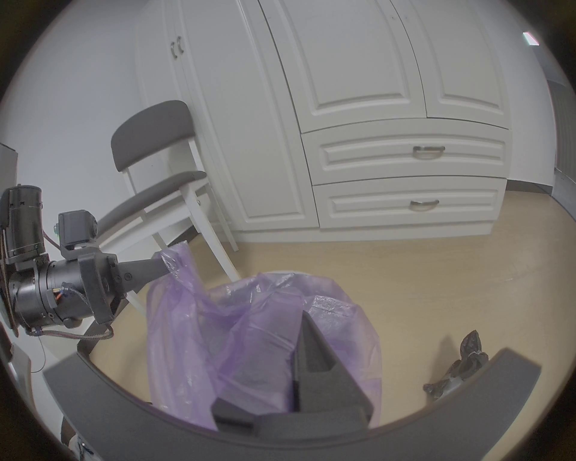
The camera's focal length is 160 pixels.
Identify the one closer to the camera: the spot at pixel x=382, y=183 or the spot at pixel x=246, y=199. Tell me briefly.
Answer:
the spot at pixel x=382, y=183
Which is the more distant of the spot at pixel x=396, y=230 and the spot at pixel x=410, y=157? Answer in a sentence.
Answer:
The spot at pixel x=396, y=230 is the more distant one.
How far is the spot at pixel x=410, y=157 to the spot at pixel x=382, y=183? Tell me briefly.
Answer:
Roughly 12.6 centimetres.
